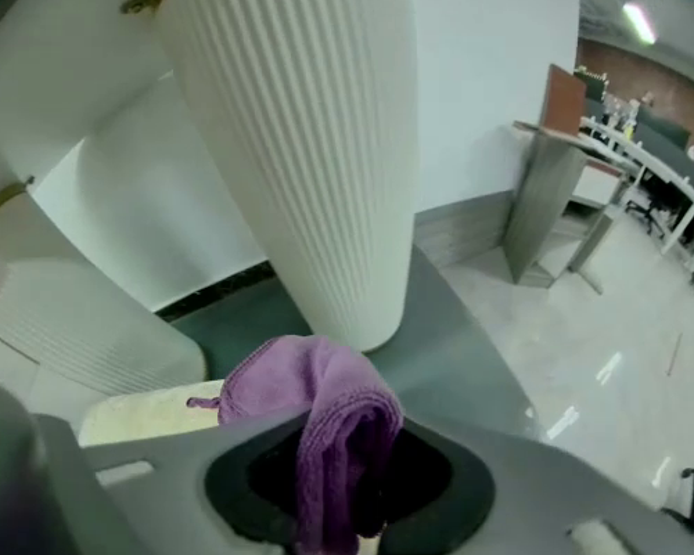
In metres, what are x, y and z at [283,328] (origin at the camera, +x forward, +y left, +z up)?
(0.656, 0.210, -0.166)

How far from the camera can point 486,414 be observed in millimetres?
387

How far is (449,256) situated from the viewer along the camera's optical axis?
1052mm

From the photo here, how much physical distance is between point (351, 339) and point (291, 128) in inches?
16.60

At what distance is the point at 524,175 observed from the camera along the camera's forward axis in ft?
2.798

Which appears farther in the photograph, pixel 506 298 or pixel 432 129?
pixel 506 298

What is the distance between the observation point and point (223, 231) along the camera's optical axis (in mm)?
619

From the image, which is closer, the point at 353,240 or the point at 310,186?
the point at 310,186

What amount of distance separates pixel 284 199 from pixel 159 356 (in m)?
0.539

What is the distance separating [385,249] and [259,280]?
643 millimetres

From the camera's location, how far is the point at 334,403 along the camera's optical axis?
0.229 ft

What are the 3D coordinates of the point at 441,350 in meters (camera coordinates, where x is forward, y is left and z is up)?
(0.517, -0.258, -0.197)

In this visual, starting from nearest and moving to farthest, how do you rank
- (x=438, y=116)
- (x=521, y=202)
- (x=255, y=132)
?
(x=255, y=132)
(x=438, y=116)
(x=521, y=202)

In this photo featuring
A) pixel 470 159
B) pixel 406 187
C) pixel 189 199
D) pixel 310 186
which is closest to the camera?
pixel 310 186

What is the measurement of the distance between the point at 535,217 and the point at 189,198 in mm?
1342

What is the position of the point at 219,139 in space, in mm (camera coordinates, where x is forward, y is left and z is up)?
(170, 123, 138)

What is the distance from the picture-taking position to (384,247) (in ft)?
0.948

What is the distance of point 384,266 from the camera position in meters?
0.320

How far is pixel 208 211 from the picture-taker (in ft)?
1.829

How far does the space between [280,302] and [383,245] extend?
542mm

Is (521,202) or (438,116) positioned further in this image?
(521,202)

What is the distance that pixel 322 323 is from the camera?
43.6 cm

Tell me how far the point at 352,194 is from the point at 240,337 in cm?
65.0
